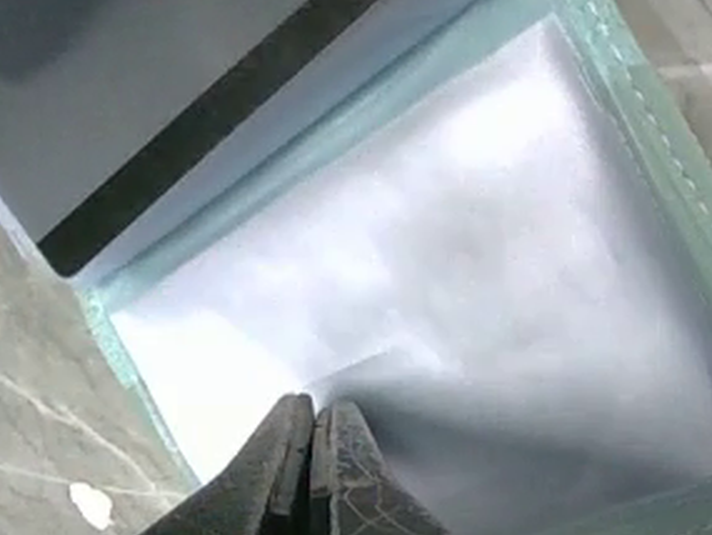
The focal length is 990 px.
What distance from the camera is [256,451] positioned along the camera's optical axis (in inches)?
4.72

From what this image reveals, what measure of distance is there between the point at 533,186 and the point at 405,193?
0.018m

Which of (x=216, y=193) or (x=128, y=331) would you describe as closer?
(x=216, y=193)

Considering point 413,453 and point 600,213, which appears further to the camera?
point 413,453

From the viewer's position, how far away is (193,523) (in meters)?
0.095

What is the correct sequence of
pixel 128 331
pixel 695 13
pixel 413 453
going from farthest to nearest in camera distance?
1. pixel 128 331
2. pixel 413 453
3. pixel 695 13

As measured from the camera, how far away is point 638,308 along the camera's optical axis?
126 millimetres

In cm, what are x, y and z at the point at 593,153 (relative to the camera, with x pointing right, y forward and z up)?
(3.0, 12.4, 1.4)

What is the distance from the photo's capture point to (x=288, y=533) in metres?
0.096

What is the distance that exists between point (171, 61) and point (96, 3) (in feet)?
0.049

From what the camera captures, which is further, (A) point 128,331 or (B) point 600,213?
(A) point 128,331

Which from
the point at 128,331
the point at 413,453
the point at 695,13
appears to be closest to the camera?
the point at 695,13

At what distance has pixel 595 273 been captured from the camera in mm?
127

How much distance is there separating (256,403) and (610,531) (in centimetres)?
5.9

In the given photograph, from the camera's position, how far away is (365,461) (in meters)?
0.113

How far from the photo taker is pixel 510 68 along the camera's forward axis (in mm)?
126

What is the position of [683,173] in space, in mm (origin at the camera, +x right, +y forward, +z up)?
(40, 121, 11)

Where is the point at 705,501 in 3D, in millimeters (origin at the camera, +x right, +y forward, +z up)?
(46, 129, -31)

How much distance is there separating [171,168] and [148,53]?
0.055 feet

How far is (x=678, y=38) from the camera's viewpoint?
11.9 cm

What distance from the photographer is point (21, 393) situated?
19.0 centimetres

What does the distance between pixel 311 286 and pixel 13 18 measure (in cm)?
6.1

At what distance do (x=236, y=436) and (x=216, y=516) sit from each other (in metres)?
0.067
